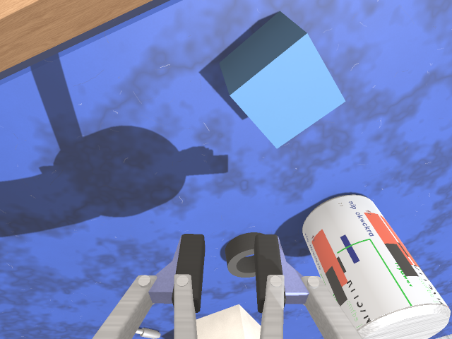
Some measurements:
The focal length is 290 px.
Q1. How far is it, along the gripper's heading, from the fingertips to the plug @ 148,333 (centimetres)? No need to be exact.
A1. 6 centimetres

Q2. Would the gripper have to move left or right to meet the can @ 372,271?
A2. Right

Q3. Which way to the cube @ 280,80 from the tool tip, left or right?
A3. Right

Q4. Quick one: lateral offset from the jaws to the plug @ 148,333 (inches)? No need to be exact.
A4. Left: 4 inches

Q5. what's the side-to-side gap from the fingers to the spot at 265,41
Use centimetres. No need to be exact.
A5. Right: 2 centimetres

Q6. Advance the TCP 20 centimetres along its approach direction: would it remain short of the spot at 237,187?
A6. No

